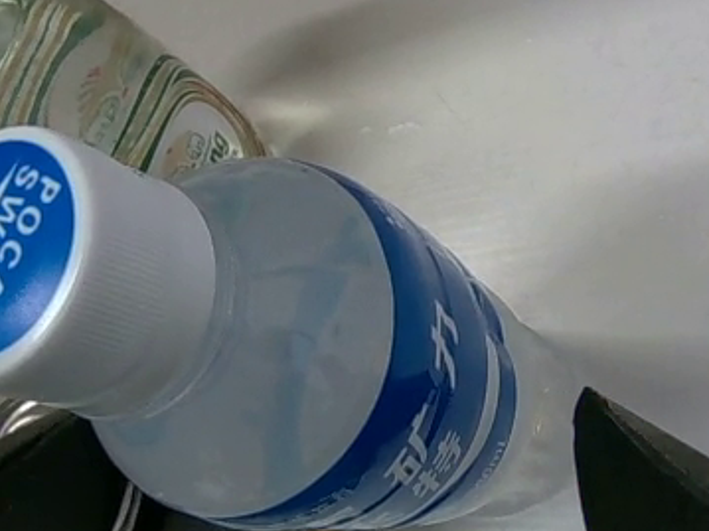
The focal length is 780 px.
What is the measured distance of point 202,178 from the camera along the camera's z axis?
119 mm

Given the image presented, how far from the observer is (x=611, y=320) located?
253 millimetres

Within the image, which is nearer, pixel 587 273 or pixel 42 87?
pixel 42 87

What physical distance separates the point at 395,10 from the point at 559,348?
15.6cm

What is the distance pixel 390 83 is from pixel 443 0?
39 millimetres

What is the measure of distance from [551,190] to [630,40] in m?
0.060

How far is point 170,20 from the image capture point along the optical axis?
37.9 centimetres

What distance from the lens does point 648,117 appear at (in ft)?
0.870

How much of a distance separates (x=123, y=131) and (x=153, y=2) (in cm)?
16.9

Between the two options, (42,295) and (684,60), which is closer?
(42,295)

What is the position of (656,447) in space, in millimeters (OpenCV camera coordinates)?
(44, 26, 110)

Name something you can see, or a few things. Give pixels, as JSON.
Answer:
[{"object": "glass bottle", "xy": [44, 50]}]

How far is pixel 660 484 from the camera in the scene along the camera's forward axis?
101 millimetres

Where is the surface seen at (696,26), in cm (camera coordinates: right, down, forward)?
(11.7, -8.1, 26.6)

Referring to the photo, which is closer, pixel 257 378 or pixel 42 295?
pixel 42 295

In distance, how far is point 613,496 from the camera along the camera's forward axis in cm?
12.3

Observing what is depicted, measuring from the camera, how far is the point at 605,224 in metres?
0.262

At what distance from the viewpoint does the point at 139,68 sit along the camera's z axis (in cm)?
24.5
